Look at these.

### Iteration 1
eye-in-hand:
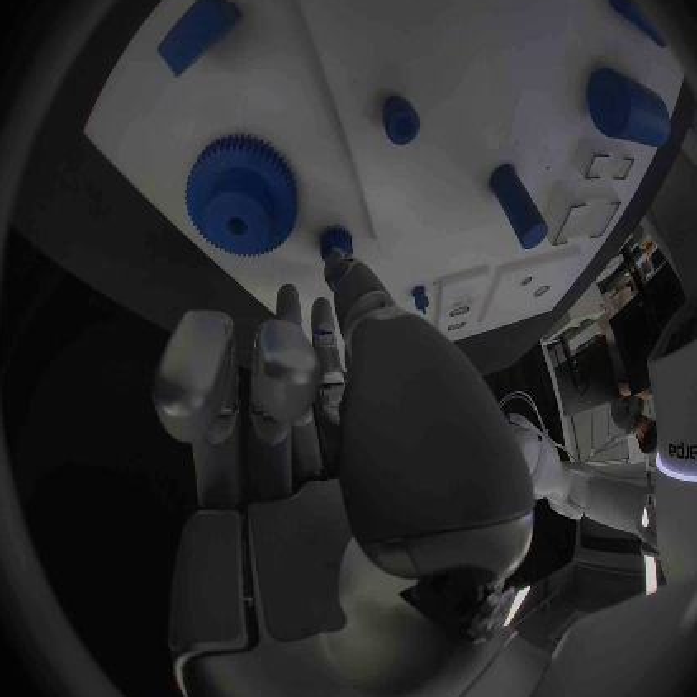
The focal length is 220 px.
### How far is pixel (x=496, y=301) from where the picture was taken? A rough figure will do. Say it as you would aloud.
Nine inches.

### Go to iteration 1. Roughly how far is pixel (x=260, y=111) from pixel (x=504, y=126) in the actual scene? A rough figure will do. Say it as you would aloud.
Four inches.


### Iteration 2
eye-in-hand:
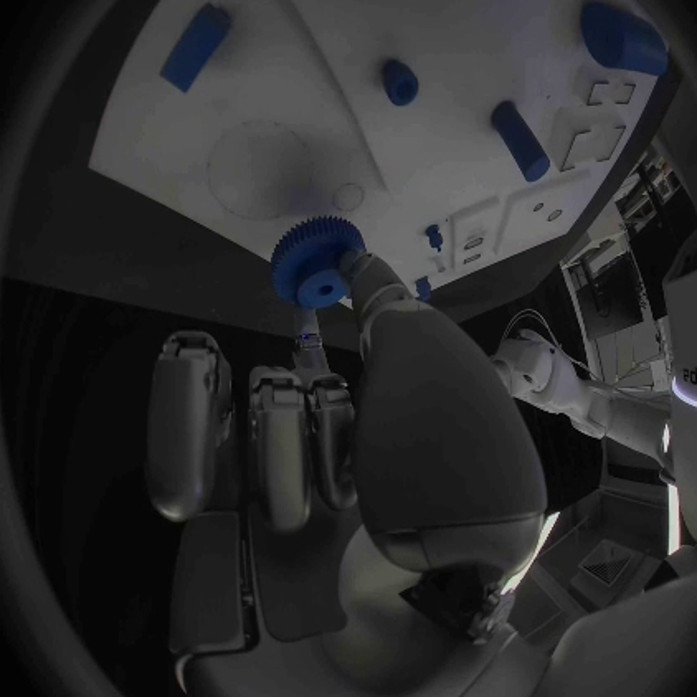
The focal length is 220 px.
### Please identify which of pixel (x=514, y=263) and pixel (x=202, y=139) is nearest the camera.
Pixel (x=202, y=139).

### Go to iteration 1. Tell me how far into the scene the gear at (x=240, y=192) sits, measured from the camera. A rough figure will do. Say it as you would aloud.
Three inches.

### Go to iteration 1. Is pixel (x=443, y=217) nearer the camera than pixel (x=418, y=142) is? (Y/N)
N.

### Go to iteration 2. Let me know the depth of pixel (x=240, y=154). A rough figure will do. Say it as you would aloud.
Four inches.

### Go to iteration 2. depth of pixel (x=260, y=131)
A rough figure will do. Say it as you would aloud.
Three inches.

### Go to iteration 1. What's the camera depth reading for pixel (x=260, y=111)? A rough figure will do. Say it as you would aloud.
Three inches.

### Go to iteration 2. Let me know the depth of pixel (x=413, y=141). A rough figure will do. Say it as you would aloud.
Four inches.

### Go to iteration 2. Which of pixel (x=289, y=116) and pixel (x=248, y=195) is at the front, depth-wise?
Pixel (x=289, y=116).

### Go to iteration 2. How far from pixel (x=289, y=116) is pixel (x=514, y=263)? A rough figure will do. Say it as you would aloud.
Sixteen inches.

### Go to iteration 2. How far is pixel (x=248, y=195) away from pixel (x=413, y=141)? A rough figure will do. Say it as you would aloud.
Four inches.

